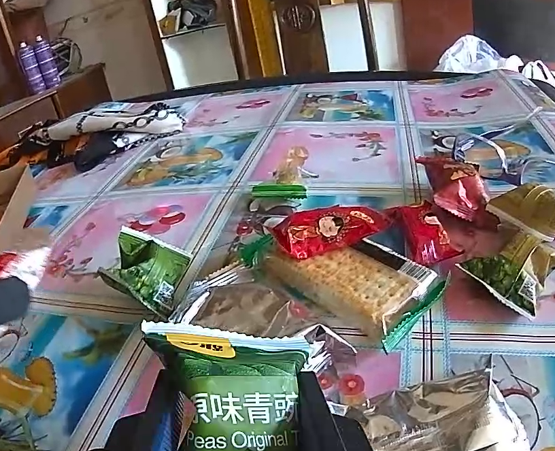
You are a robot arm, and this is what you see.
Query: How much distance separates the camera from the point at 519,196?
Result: about 23.8 centimeters
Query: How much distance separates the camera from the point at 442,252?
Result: about 23.1 centimeters
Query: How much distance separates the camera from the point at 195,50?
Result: about 151.1 centimeters
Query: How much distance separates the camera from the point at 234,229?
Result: about 29.7 centimeters
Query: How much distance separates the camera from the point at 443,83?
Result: about 53.5 centimeters
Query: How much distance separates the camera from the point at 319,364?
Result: about 18.8 centimeters
